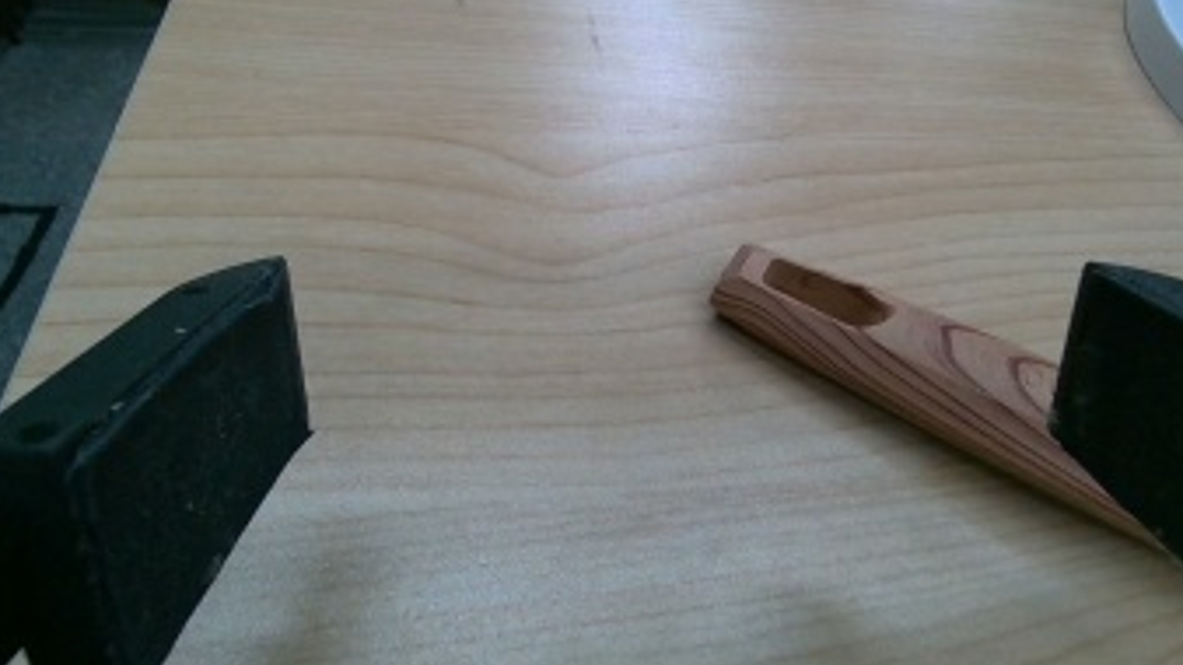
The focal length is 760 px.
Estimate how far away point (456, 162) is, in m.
0.164
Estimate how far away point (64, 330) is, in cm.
12.6
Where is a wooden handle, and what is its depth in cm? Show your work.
Pixel: (908, 369)
Endpoints: (927, 428), (978, 329)
Apparent size = √((978 − 927)² + (428 − 329)²) = 111 px
Real size ≈ 2.0 cm
Distance from the camera = focal length × real size ÷ apparent size = 760 × 2.0 ÷ 111 = 13.7 cm
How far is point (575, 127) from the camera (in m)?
0.176
